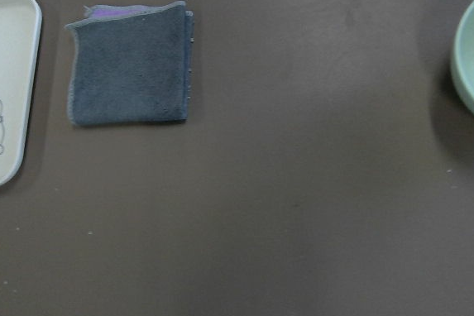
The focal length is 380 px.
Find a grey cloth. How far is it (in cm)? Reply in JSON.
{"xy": [131, 64], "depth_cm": 39.4}
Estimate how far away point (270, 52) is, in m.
0.380
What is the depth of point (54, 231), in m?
0.378
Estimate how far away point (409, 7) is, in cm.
36.5
